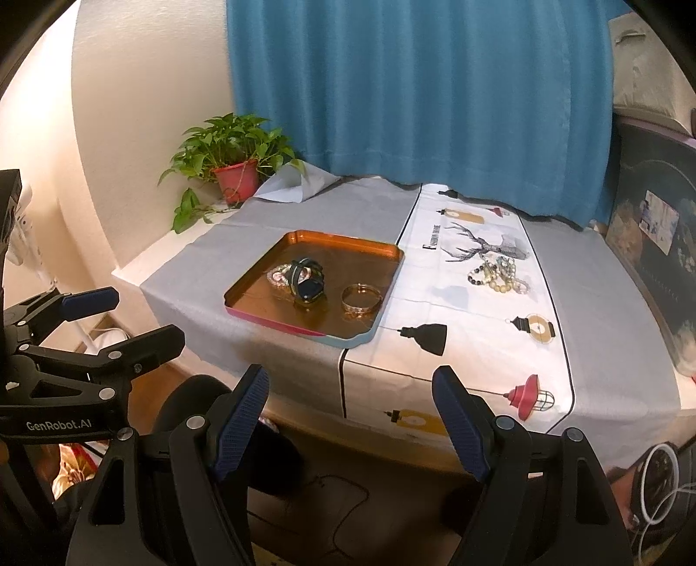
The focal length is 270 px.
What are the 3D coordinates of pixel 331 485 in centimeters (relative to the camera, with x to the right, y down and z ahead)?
(-4.8, 52.9, 60.6)

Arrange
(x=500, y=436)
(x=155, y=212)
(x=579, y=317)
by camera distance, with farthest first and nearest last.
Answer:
(x=155, y=212), (x=579, y=317), (x=500, y=436)

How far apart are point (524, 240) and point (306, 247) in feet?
1.72

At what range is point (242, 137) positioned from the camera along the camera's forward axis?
0.66 metres

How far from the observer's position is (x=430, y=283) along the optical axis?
436 mm

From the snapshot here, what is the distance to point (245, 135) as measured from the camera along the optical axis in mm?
654

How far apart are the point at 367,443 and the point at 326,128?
0.95m

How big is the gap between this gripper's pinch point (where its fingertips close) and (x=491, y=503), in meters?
0.09

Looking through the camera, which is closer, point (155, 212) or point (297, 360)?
point (297, 360)

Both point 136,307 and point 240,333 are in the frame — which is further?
point 136,307

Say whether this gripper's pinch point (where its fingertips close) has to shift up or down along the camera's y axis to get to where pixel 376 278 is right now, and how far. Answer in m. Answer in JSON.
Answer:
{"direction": "up", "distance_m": 0.064}

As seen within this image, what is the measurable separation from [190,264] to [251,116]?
19.72 inches

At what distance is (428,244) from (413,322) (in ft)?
0.75

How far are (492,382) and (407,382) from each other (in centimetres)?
10.8

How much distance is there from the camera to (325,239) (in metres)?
0.55

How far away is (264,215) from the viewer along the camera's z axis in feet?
2.27

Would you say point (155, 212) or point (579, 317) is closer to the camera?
point (579, 317)

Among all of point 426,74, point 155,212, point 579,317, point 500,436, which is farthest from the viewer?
point 155,212

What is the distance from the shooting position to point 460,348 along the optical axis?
1.079 ft

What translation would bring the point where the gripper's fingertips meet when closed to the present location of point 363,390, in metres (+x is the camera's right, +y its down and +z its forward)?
(0.018, 0.091, 0.214)

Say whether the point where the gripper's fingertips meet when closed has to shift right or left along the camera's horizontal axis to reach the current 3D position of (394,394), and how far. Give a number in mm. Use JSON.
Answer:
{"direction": "right", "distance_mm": 58}

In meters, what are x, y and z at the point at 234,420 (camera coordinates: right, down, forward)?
(-0.037, 0.041, 0.075)

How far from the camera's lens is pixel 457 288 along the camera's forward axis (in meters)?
0.42

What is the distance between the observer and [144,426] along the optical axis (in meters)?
0.69

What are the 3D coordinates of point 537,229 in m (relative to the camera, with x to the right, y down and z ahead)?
(0.529, -0.183, 0.603)

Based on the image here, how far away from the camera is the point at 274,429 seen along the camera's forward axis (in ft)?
2.34

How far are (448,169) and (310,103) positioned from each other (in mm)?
487
